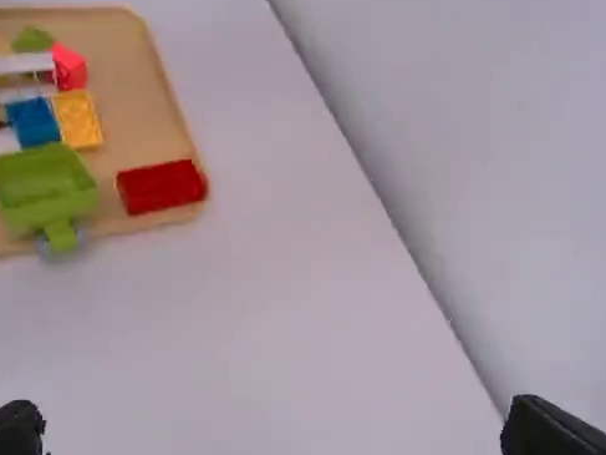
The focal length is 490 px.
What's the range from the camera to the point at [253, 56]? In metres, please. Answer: 0.55
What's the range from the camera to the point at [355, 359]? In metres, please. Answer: 0.39
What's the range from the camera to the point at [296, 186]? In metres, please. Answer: 0.47
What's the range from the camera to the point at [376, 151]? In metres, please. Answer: 0.52
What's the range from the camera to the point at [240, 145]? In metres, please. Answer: 0.48
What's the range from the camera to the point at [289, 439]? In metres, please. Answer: 0.34
